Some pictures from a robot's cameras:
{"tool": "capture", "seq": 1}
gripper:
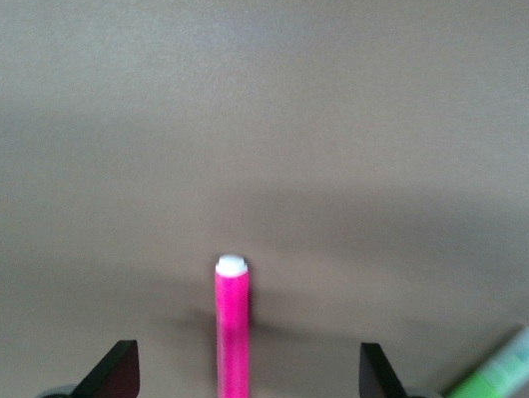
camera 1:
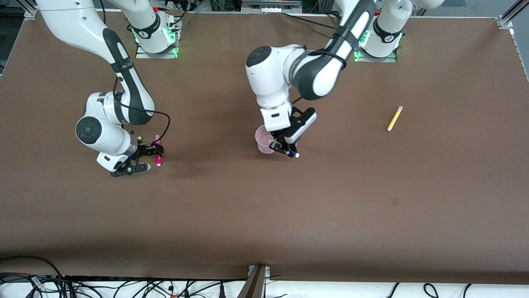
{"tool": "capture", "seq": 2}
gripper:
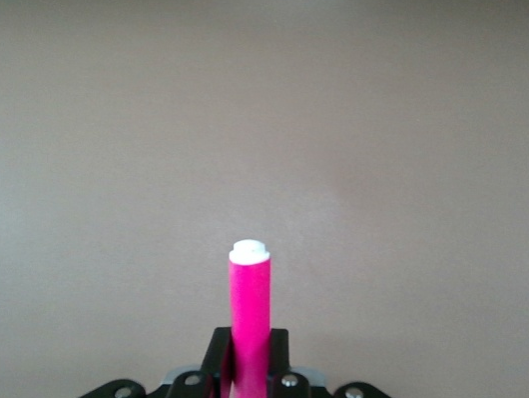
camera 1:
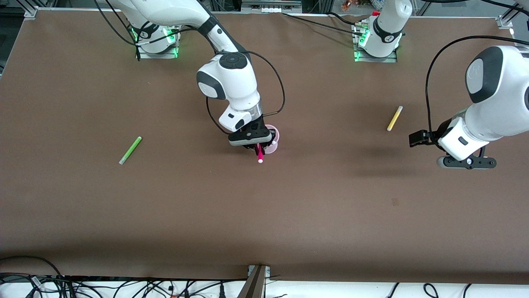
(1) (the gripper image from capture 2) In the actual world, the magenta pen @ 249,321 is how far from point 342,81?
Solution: 28.6 cm.
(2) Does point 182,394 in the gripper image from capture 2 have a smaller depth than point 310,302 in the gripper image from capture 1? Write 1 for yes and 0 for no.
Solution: 1
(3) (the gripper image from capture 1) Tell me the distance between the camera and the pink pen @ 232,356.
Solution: 19.0 cm.
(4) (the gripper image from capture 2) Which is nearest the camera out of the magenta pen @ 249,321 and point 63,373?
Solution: The magenta pen @ 249,321.
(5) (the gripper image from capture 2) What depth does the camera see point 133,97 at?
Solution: 40.2 cm.
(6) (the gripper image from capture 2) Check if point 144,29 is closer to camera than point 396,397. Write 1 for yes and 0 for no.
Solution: 0
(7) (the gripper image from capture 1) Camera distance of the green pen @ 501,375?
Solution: 18.2 cm.
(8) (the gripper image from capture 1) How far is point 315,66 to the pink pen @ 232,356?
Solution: 14.3 cm.
